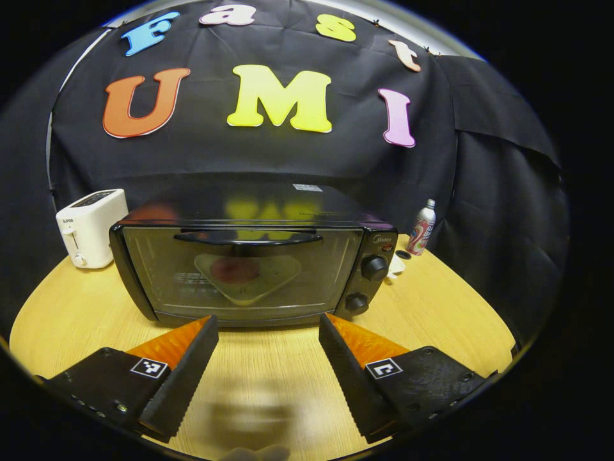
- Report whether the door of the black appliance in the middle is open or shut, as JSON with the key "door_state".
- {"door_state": "shut"}
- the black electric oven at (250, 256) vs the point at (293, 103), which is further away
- the point at (293, 103)
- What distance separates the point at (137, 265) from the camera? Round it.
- 0.16 m
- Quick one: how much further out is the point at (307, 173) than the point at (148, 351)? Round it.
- 0.55 m
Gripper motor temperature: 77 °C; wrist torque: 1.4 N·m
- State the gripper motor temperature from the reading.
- The gripper motor temperature is 77 °C.
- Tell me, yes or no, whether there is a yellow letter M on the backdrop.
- Yes, there is a yellow M.
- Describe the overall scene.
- A wide fisheye view shows a light wooden table with a black appliance in the middle, a white appliance on the left and a can-like bottle on the right. Behind it hangs a dark curtain with colourful letters on it, and two gripper fingers with orange parts reach in from the bottom.
